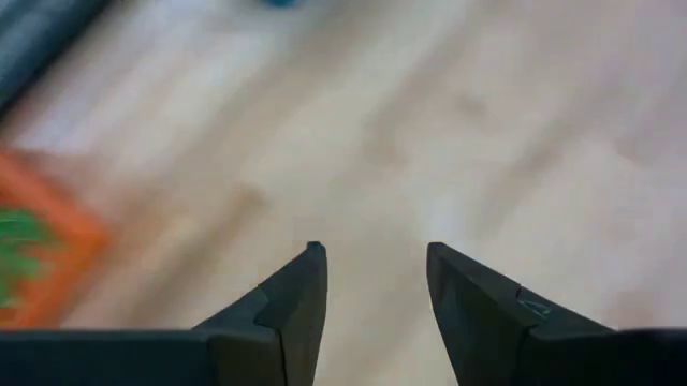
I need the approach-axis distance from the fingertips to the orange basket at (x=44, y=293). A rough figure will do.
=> ~11cm
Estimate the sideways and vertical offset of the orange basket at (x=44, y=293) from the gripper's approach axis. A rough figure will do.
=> left: 23cm, down: 9cm
